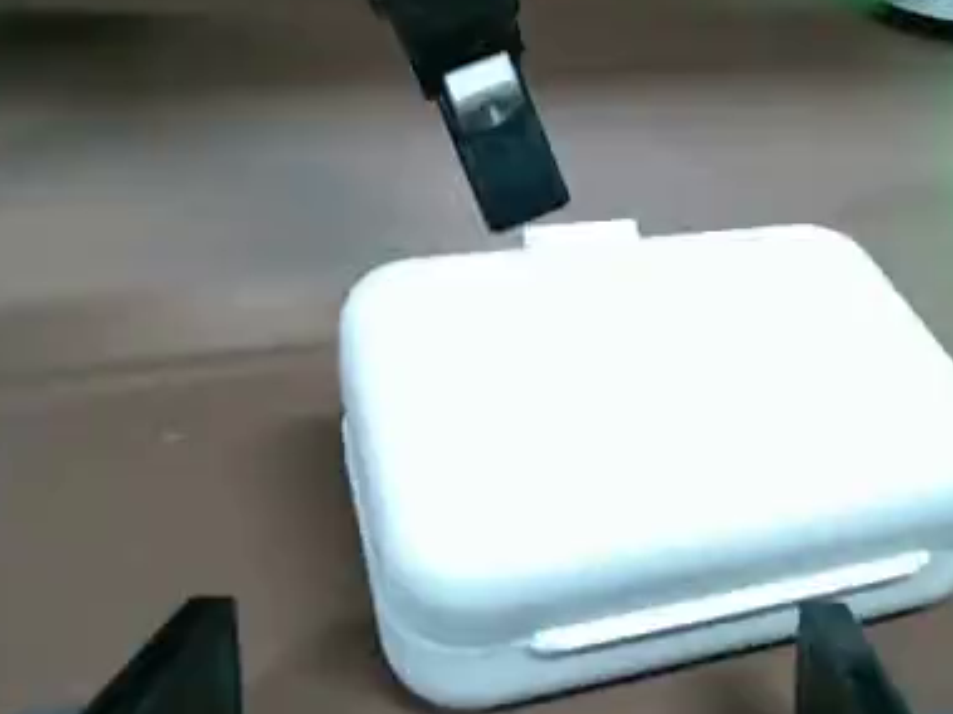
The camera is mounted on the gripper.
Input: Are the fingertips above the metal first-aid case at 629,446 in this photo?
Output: No.
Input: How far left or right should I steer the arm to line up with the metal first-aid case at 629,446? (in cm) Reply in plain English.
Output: The lateral offset of the metal first-aid case at 629,446 from the gripper fingertips is 1.7 centimeters right.
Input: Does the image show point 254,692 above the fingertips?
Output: No.
